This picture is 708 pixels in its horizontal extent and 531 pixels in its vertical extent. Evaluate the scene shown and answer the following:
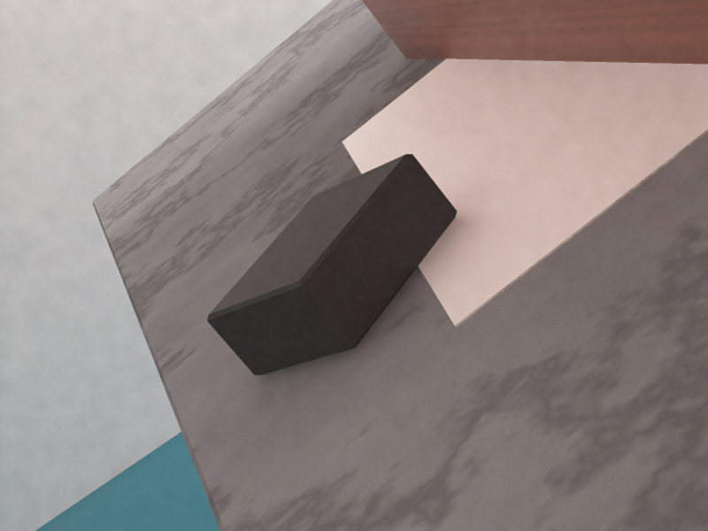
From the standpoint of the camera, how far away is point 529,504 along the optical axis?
0.24 m

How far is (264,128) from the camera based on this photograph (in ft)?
2.52

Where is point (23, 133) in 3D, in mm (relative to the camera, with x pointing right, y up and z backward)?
(-852, 341, -3417)

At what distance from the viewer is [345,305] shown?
14.20 inches

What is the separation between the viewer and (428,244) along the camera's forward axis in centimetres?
38.5

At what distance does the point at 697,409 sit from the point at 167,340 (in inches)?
12.39

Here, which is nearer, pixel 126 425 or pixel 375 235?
pixel 375 235

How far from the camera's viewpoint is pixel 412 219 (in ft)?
1.26

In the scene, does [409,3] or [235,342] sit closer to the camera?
[235,342]

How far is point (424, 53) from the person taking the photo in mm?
614

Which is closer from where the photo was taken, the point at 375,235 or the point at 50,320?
the point at 375,235

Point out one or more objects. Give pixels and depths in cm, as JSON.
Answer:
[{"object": "block", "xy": [334, 267], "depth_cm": 36.1}]

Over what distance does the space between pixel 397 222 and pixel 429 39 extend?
0.743 ft

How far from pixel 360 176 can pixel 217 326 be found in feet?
0.21

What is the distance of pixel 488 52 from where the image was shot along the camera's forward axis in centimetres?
52.4

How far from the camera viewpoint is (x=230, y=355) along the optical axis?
438 millimetres

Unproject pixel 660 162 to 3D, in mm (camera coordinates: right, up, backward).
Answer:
(75, 25, -324)
